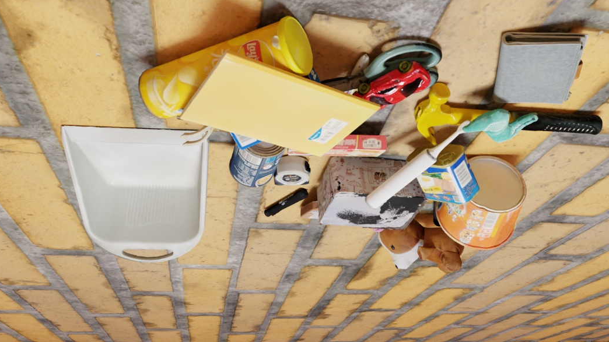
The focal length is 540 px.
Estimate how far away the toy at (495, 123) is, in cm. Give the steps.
Edges: (462, 129), (537, 117)
True size parallel to the image plane ≈ 11.1 cm
Size in pixels = √((537 - 462)² + (129 - 117)²) = 76 px
Depth = focal length × true size / size in pixels = 540 × 11.1 / 76 = 78.9 cm
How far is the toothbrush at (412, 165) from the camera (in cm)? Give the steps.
Edges: (368, 204), (469, 122)
True size parallel to the image plane ≈ 20.5 cm
Size in pixels = √((469 - 368)² + (204 - 122)²) = 130 px
Depth = focal length × true size / size in pixels = 540 × 20.5 / 130 = 85.2 cm
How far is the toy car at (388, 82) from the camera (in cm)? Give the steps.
Edges: (365, 100), (425, 68)
True size parallel to the image plane ≈ 8.9 cm
Size in pixels = √((425 - 365)² + (100 - 68)²) = 68 px
Depth = focal length × true size / size in pixels = 540 × 8.9 / 68 = 70.7 cm
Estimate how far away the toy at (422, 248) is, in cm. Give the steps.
Edges: (378, 239), (463, 247)
True size parallel to the image plane ≈ 18.7 cm
Size in pixels = √((463 - 378)² + (247 - 239)²) = 85 px
Depth = focal length × true size / size in pixels = 540 × 18.7 / 85 = 118.8 cm
